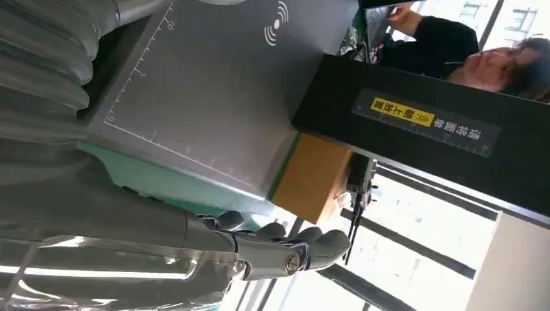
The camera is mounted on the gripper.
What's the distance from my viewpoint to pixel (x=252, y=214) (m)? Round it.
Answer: From the viewpoint of this photo, pixel (x=252, y=214) is 0.62 m away.
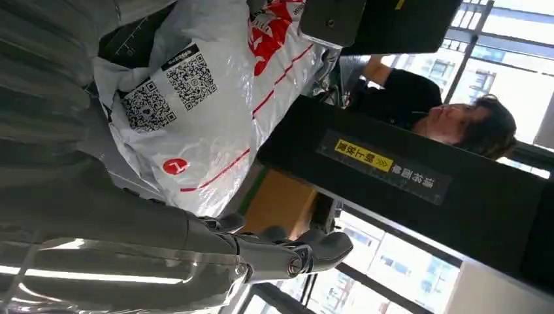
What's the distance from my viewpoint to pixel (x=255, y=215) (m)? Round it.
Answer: From the viewpoint of this photo, pixel (x=255, y=215) is 0.63 m away.
